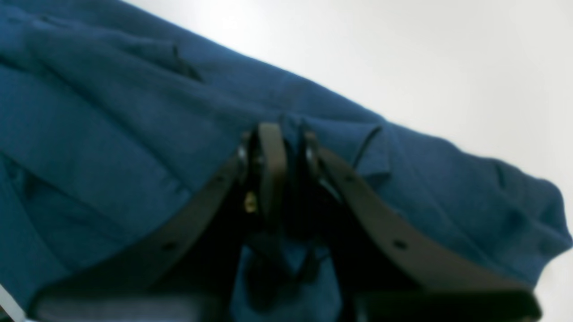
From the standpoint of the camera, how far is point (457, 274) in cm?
4.9

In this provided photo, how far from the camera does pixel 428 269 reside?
51 millimetres

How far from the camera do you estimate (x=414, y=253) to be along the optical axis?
0.180ft

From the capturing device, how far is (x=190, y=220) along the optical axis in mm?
64
